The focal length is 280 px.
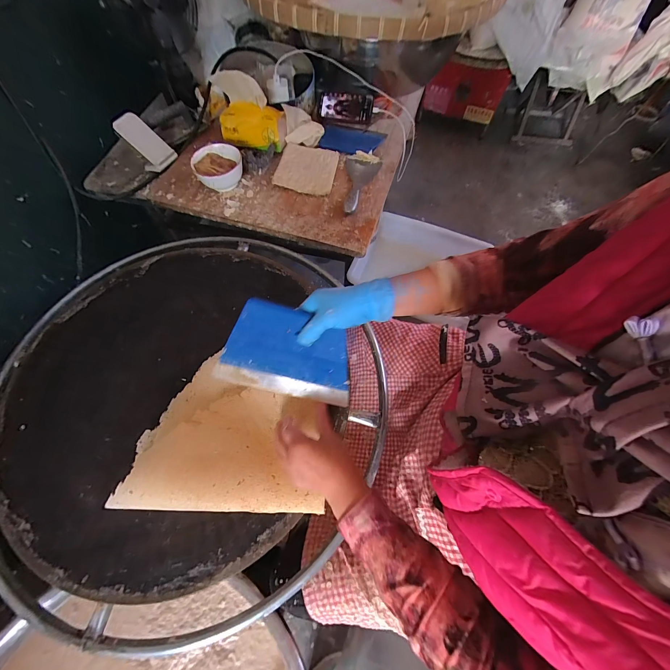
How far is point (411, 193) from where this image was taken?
1.515m

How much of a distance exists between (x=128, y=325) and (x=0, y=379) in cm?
26.7

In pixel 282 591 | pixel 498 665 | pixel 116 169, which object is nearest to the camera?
pixel 498 665

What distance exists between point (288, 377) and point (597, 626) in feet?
1.122

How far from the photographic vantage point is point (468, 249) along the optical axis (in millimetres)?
832

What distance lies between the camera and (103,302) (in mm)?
559

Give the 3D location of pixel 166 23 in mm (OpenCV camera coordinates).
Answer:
(-493, -913, 829)

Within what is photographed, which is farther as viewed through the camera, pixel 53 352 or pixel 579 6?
pixel 579 6

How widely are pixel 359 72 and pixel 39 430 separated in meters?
1.096

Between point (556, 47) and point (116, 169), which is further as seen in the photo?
point (556, 47)

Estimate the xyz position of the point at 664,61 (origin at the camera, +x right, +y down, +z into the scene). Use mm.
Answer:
(1270, -1055, 1089)

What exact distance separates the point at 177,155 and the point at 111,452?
0.777m

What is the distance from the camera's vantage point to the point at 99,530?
0.401 metres

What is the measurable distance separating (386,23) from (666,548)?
841mm

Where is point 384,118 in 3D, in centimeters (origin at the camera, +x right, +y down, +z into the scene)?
(14.4, -62.6, 81.9)

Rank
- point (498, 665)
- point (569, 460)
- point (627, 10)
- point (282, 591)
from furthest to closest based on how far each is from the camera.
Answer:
point (627, 10) > point (282, 591) > point (498, 665) > point (569, 460)

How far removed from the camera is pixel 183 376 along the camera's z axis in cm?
49.7

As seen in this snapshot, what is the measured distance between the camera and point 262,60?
35.65 inches

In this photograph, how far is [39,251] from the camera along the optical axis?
0.764 m

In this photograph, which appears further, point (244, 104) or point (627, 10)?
point (627, 10)

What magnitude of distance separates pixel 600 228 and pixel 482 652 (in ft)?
1.251

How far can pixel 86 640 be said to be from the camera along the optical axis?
38.5 cm

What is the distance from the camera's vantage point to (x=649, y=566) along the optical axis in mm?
133
